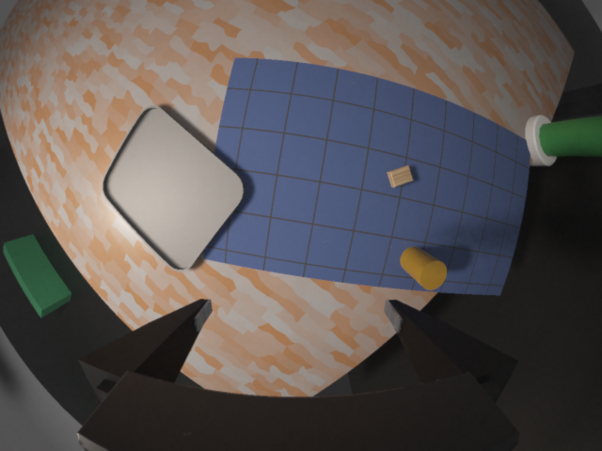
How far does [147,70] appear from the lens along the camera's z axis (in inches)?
10.16

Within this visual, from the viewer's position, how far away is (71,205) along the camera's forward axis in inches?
11.59

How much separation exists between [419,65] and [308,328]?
1.316 ft

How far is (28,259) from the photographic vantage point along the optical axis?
90.4 cm

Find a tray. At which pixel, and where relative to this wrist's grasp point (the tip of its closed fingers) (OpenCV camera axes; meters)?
[170, 188], offset (-0.169, -0.094, 0.159)

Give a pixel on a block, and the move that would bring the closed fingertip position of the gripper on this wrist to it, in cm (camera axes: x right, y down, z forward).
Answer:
(400, 176), offset (12.0, -10.4, 14.4)

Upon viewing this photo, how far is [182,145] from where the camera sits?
27.5cm

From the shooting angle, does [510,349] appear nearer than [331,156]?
No

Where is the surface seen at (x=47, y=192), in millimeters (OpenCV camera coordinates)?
(-501, -66, 290)

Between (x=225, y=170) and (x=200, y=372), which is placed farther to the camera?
(x=200, y=372)

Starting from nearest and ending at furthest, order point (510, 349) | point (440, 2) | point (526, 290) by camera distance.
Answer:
point (440, 2), point (510, 349), point (526, 290)

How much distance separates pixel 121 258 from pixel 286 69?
0.36 meters

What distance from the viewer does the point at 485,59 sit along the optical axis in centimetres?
24.6

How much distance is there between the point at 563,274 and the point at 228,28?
0.84 m

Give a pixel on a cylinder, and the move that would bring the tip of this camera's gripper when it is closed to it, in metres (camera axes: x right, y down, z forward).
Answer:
(423,268), offset (0.135, 0.002, 0.113)

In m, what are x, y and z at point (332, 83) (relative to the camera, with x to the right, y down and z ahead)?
(0.039, -0.175, 0.263)

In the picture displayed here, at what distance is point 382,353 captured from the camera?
73.8cm

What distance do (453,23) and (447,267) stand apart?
388 mm

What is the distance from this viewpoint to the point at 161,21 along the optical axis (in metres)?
0.24

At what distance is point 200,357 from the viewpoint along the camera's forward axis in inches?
13.30
